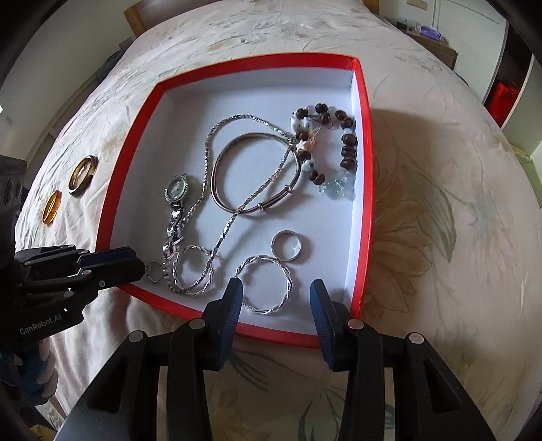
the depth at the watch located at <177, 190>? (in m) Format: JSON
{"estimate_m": 0.156}

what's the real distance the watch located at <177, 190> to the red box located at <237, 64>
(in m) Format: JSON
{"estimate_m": 0.129}

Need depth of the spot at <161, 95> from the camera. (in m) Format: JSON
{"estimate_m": 0.168}

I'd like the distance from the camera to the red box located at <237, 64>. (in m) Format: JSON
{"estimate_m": 0.145}

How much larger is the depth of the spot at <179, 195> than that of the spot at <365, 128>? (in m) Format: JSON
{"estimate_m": 0.044}

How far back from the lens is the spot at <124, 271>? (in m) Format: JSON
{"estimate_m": 0.121}

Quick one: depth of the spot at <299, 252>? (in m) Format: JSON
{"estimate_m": 0.128}

